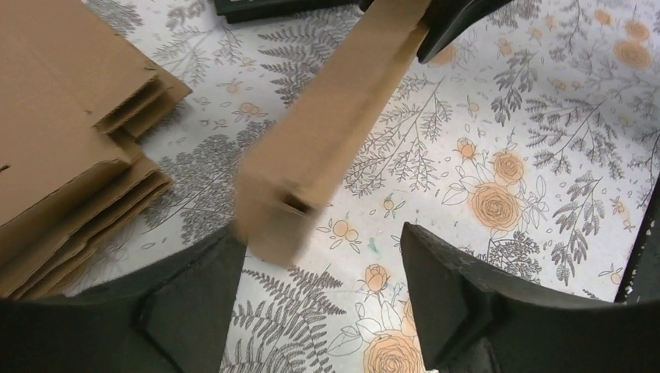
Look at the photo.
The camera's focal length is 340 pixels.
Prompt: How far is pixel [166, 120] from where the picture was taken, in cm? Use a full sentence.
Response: Relative to the camera, pixel [166, 120] sits at a depth of 28 centimetres.

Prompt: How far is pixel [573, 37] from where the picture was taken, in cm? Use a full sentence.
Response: Relative to the camera, pixel [573, 37] sits at a depth of 36 centimetres.

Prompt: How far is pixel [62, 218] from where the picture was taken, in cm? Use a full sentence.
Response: Relative to the camera, pixel [62, 218] sits at a depth of 18 centimetres.

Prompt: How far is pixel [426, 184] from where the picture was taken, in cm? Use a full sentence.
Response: Relative to the camera, pixel [426, 184] sits at a depth of 27 centimetres.

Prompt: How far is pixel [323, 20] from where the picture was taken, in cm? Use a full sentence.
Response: Relative to the camera, pixel [323, 20] sits at a depth of 33 centimetres.

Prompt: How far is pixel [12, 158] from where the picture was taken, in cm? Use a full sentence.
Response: Relative to the camera, pixel [12, 158] sits at a depth of 23 centimetres.

